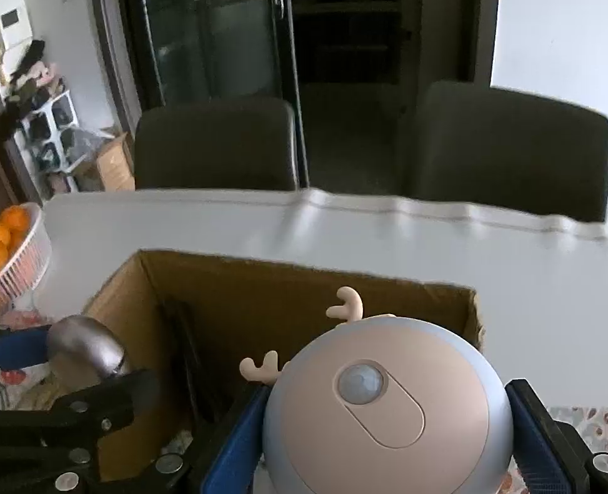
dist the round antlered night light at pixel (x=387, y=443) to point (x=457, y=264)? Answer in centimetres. About 37.2 cm.
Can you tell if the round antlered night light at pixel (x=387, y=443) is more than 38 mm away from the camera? Yes.
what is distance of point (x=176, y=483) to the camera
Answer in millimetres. About 69 mm.
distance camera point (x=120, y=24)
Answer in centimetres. About 138.1 cm.
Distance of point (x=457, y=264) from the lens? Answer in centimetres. About 41.7 cm.
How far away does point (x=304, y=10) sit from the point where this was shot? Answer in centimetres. About 276.5 cm.
